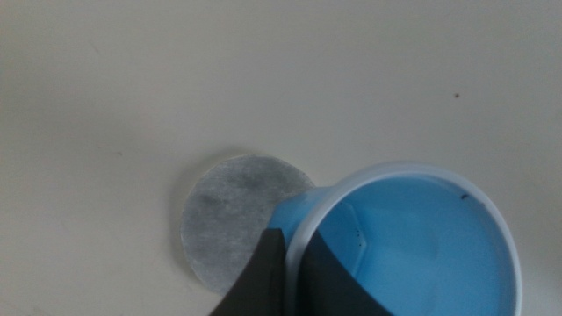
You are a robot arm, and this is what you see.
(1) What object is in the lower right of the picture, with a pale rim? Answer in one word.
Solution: Cup
(2) In terms of depth, which comes first from the camera: the cup at x=421, y=237 or the mat at x=227, y=215?
Solution: The cup.
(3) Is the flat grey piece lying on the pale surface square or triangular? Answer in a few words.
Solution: Neither, it is round
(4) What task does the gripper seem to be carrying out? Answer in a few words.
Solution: Moving a cup near a round disc
